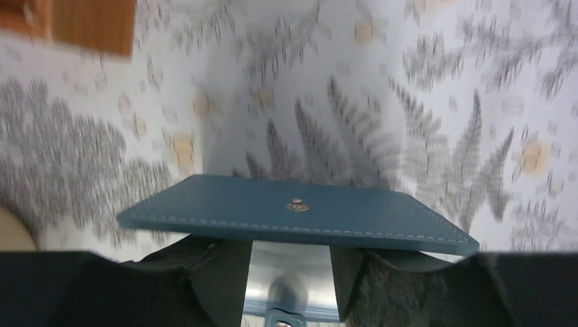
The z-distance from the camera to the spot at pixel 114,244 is 17.2 cm.
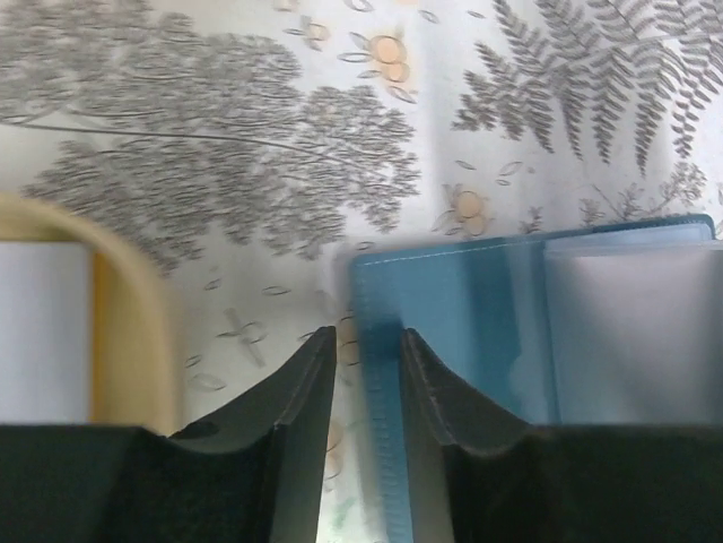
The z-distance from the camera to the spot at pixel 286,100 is 15.8 cm.
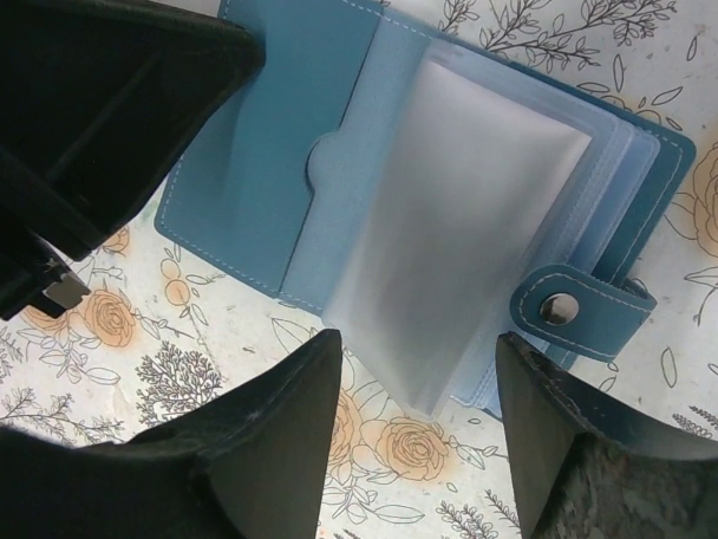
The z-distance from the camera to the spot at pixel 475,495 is 18.2 cm.
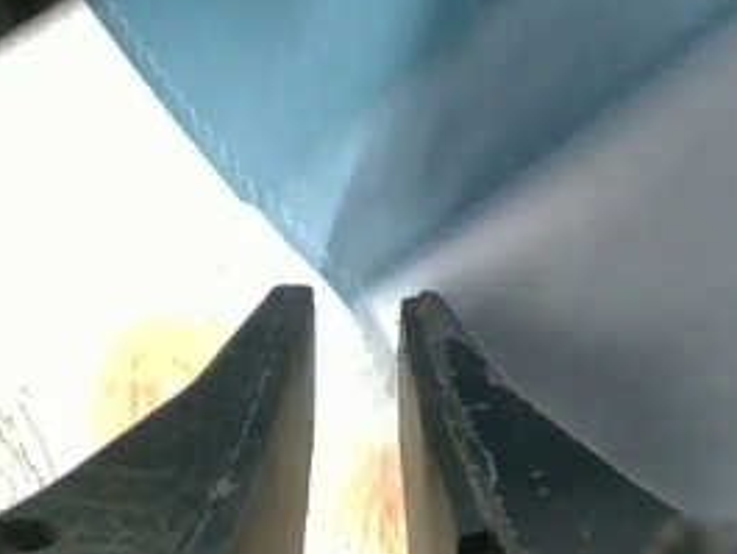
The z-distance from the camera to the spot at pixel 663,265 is 15.0 cm.
